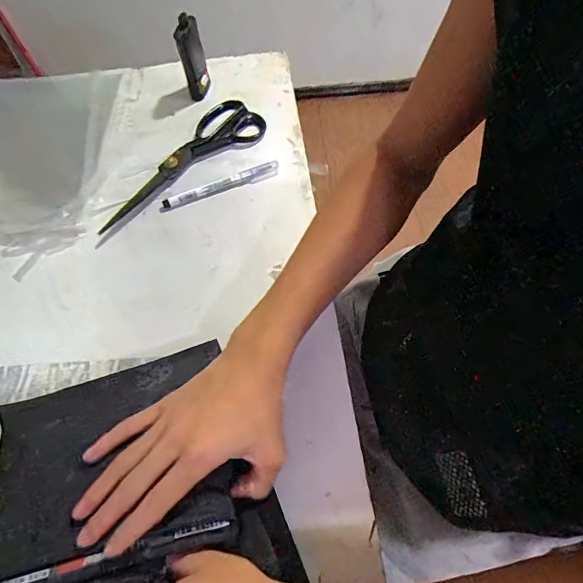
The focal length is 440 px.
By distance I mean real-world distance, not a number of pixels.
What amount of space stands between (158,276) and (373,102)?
1.713 meters

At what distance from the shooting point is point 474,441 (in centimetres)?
38.3

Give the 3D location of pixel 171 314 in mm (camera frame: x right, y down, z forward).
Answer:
(-121, 23, 446)

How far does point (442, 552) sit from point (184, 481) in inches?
9.64

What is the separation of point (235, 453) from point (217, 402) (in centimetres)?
3.9

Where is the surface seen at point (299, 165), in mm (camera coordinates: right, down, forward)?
(9, -146, 523)

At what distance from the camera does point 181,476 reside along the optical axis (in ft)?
0.997

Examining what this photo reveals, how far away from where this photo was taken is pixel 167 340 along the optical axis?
17.01 inches

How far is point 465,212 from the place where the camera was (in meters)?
0.382

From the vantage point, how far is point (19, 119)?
603 millimetres

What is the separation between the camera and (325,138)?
1.894 m

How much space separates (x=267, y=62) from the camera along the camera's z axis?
620 millimetres

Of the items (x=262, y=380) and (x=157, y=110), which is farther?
(x=157, y=110)

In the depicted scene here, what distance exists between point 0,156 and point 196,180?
0.330 m

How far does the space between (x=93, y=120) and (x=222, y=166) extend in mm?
228

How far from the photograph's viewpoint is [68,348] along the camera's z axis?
1.411 feet

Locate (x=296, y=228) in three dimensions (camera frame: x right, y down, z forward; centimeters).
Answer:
(0.5, -6.9, 49.0)

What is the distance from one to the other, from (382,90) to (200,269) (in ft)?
5.644

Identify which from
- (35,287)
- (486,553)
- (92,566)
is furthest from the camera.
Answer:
(35,287)

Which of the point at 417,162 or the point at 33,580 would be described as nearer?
the point at 33,580

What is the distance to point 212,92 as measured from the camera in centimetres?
58.4

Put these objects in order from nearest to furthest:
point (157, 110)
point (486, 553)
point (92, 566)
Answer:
point (92, 566) < point (486, 553) < point (157, 110)
